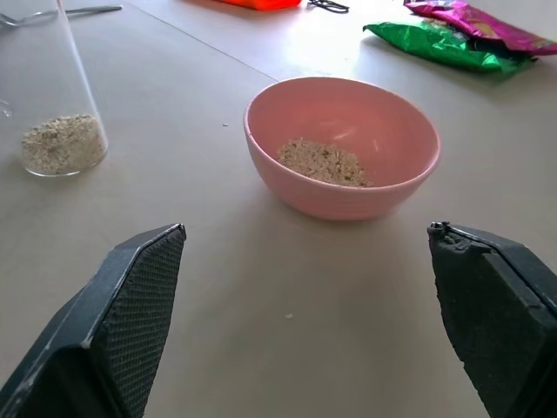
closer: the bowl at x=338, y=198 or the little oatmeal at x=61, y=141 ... bowl
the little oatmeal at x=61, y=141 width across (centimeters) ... 4.1
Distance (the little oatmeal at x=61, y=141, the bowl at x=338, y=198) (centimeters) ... 20.5
